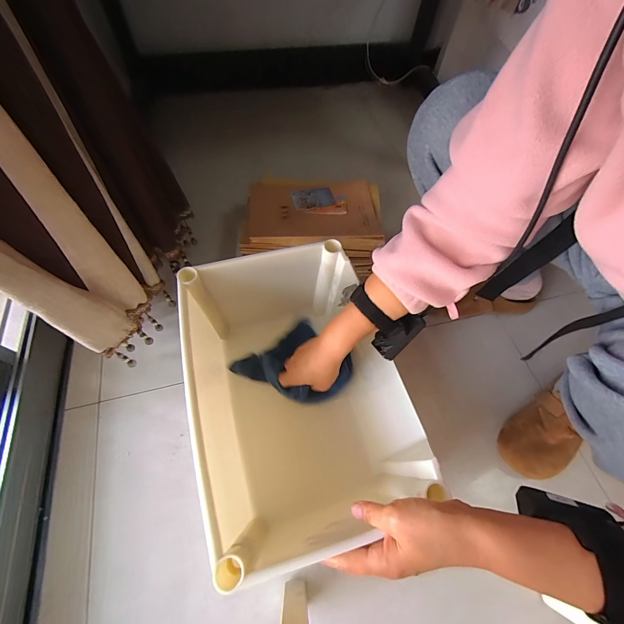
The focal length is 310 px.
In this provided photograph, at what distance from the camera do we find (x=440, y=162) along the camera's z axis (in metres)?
0.376

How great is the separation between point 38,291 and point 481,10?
124.3 cm

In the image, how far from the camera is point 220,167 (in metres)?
1.024

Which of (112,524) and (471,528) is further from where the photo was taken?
(112,524)

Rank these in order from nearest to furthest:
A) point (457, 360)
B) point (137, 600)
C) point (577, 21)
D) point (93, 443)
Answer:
point (577, 21) → point (137, 600) → point (93, 443) → point (457, 360)

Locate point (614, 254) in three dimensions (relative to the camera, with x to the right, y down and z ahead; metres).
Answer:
(0.233, -0.044, 0.236)

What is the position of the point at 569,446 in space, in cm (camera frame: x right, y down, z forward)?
(41.9, 21.9, 49.9)

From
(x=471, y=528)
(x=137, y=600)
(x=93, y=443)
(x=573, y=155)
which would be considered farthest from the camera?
(x=93, y=443)

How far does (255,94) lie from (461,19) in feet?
2.144

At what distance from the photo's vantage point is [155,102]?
92.6 centimetres

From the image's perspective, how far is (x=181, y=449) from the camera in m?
0.507

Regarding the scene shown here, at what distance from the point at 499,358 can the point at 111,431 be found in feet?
2.328

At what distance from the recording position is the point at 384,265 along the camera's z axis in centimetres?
33.1

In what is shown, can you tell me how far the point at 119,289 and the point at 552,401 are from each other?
27.79 inches

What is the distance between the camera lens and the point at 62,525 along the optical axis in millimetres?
461

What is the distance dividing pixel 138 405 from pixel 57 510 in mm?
177

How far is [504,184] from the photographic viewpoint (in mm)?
238

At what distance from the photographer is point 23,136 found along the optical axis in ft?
0.894

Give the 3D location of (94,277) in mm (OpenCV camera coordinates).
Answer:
(-283, -44, 398)

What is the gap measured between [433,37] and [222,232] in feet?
3.275

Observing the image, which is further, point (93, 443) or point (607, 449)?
point (93, 443)

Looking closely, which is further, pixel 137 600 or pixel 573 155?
pixel 137 600

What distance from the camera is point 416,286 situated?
0.329 meters
